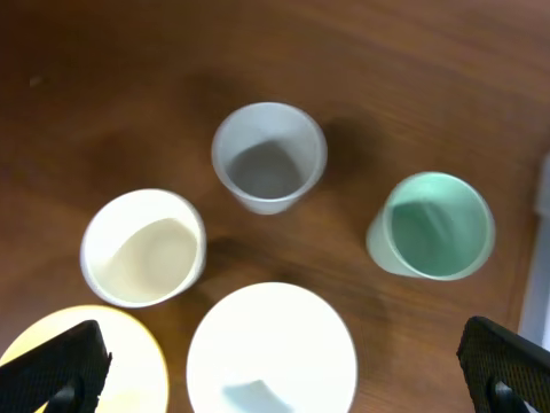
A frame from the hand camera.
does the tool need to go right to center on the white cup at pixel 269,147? No
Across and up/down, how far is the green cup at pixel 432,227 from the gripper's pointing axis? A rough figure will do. 13 centimetres to the right, 9 centimetres down
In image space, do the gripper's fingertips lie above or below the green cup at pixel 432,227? Below
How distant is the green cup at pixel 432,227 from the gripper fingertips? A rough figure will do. 27 centimetres
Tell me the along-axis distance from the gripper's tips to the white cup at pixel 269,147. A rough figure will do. 25 centimetres
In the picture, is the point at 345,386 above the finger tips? No
